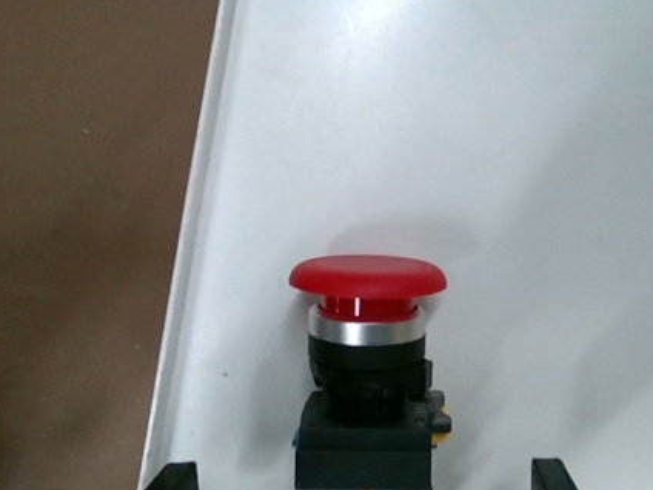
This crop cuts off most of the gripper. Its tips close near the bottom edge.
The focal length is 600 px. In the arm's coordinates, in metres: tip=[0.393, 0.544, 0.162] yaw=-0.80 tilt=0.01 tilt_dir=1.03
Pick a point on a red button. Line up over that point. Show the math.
Red button: at (361, 285)
Spot straight below the gripper: (371, 419)
Error right in the image ≈ -0.003 m
Error up in the image ≈ 0.046 m
Image right, in the arm's axes = (cos(yaw), sin(yaw)) = (cos(-0.80), sin(-0.80)) = (0.697, -0.717)
Image up, in the arm's axes = (-sin(yaw), cos(yaw)) = (0.717, 0.697)
Move = error right × image right + error up × image up = -0.003 × (0.697, -0.717) + 0.046 × (0.717, 0.697) = (0.031, 0.034) m
Goal = tip + move = (0.393, 0.544) + (0.031, 0.034) = (0.424, 0.578) m
Distance to move = √(0.031² + 0.034²) = 0.046 m
Lined up to begin with (within 0.02 m)? 0.046 ≥ 0.02, so no
